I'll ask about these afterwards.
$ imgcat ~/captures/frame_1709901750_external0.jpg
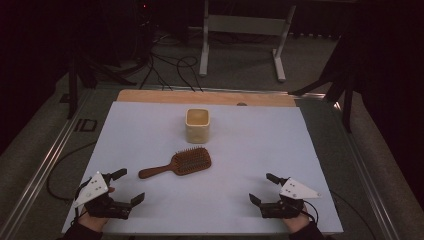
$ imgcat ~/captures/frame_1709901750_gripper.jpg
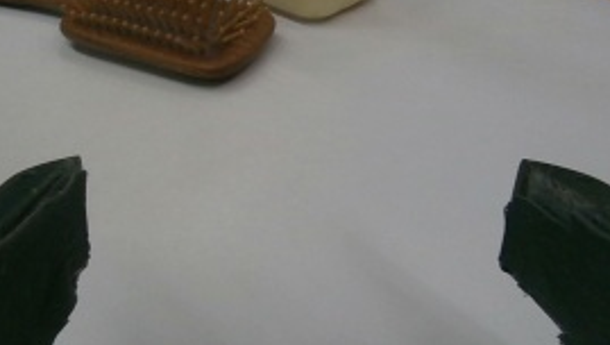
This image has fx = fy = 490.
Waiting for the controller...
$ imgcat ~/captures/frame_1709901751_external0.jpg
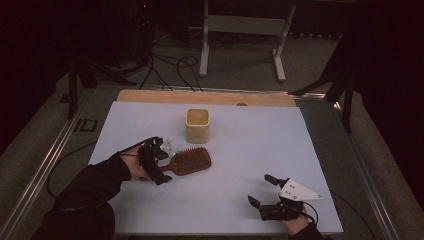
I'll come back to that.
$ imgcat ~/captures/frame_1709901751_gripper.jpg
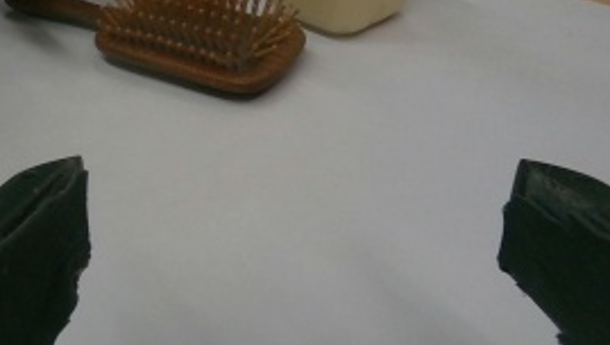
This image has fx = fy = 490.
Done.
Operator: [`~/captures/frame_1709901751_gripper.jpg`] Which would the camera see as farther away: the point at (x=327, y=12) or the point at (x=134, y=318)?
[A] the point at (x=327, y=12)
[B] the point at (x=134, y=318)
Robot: [A] the point at (x=327, y=12)
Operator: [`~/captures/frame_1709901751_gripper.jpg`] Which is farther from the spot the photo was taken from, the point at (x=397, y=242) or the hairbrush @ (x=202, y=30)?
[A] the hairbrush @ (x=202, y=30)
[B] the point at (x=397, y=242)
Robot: [A] the hairbrush @ (x=202, y=30)
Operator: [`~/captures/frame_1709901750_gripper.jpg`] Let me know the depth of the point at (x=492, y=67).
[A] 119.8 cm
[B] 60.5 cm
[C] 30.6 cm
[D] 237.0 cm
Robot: [C] 30.6 cm
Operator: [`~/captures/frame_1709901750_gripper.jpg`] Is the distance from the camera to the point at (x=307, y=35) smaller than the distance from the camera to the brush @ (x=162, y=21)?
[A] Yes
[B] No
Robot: [B] No
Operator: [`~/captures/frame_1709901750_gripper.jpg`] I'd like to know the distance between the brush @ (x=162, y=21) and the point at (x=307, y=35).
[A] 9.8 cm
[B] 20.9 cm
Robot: [A] 9.8 cm
